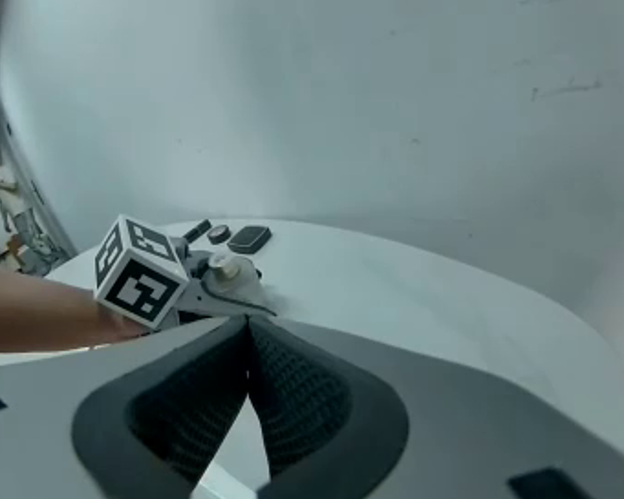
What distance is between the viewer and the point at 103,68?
53.1 centimetres

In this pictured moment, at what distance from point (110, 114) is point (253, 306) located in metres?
0.80

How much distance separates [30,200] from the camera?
2.34 metres

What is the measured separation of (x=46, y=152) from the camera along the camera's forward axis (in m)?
1.25

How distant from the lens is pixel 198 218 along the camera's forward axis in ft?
2.38

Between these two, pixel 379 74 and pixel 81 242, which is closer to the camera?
pixel 379 74

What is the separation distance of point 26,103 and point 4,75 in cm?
67.6

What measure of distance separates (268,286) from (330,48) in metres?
0.36

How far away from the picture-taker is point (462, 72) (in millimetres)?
280

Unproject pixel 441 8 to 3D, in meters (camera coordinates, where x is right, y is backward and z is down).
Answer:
(0.167, -0.239, -0.263)

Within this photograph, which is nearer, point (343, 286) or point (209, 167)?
point (343, 286)

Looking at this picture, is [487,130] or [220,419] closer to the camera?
[220,419]

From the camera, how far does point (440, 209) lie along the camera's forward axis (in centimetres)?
40.8

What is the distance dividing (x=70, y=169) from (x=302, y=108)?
4.975 ft

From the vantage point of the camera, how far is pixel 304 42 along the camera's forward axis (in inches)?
12.86

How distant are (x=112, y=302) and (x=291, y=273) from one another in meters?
0.26

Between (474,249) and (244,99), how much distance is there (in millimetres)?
456

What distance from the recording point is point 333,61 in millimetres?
332

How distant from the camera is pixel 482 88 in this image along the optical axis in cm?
28.2

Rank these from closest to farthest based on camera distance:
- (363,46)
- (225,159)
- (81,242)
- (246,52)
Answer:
(363,46) → (246,52) → (225,159) → (81,242)

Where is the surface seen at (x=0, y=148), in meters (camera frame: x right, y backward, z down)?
(-4.028, -2.044, -1.100)

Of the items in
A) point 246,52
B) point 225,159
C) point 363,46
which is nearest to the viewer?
point 363,46

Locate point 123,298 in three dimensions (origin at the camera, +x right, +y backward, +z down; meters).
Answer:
(-0.164, -0.215, 0.052)
